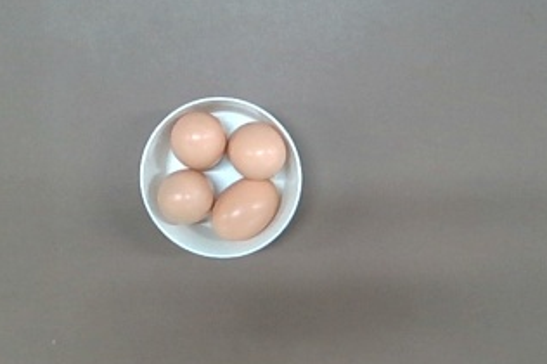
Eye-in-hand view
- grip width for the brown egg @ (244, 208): 54 millimeters
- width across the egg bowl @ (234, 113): 120 millimeters
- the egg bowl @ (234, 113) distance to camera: 507 millimeters
